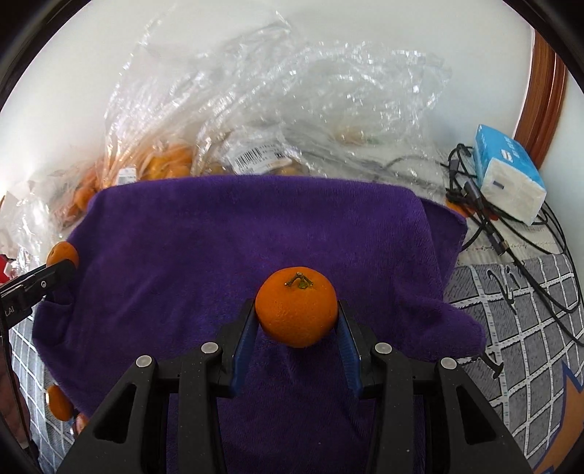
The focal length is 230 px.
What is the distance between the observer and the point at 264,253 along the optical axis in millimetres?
159

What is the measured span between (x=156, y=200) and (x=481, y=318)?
28.9cm

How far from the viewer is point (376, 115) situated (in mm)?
195

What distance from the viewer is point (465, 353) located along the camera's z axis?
2.99 inches

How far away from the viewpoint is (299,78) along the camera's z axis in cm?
17.4

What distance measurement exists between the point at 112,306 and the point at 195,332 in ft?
0.301

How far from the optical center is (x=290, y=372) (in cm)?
11.1

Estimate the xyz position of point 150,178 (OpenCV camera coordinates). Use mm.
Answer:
(-160, -77, 201)

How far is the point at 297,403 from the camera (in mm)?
101

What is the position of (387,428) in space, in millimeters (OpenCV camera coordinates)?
(23, 46, 40)

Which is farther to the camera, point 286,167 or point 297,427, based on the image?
point 286,167

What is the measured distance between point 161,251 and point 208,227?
4.7 cm

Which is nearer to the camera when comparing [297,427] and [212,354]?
[212,354]

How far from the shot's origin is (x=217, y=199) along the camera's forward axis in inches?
6.89

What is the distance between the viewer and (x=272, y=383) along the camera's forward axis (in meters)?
0.108

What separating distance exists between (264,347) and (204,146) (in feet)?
0.660

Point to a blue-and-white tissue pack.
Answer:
(509, 175)
